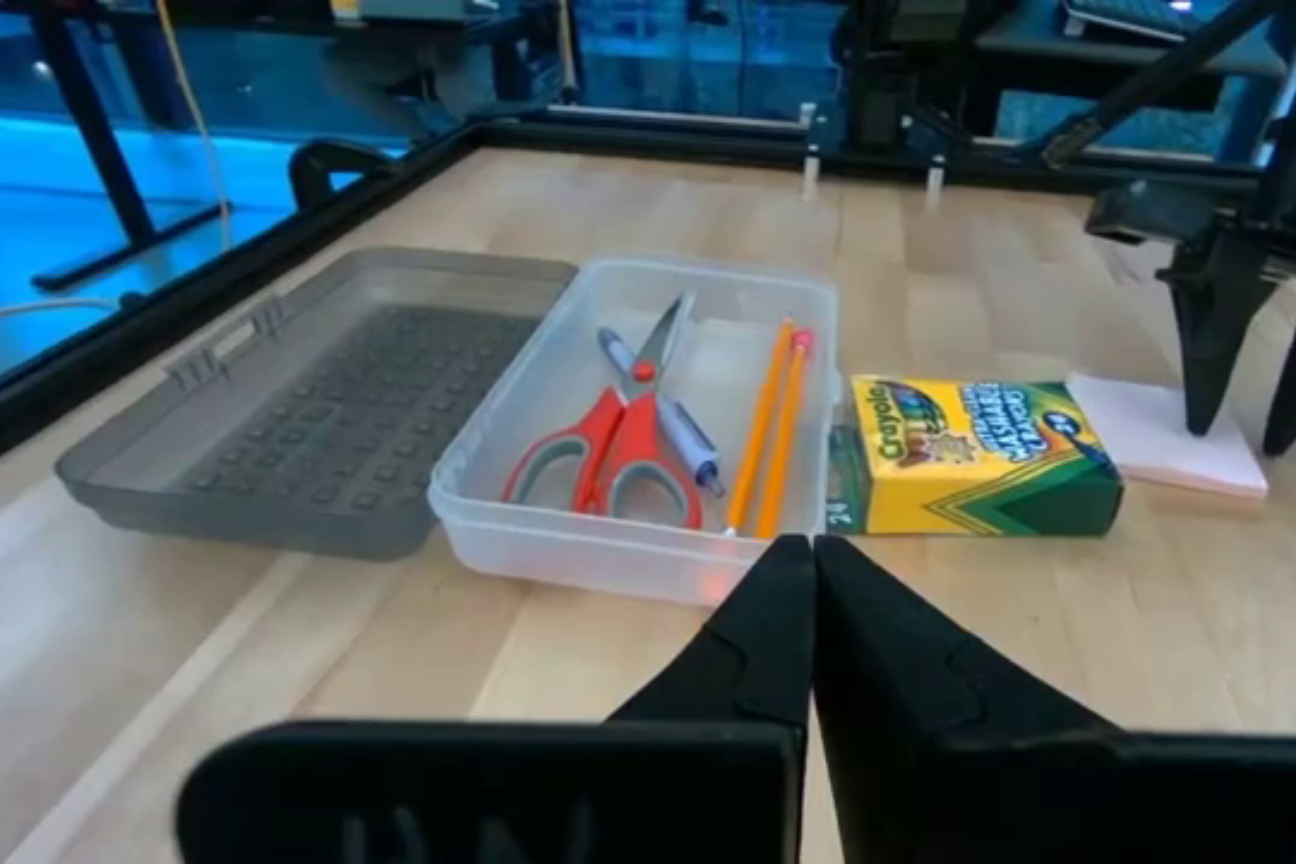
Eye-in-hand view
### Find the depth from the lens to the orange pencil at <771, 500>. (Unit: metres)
Around 0.299 m.

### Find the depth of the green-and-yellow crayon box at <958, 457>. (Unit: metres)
Around 0.301 m.

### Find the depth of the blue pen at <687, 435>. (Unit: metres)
Around 0.320 m.

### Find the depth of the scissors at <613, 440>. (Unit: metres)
Around 0.323 m.

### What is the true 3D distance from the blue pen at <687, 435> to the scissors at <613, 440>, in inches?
Just about 1.2 in.

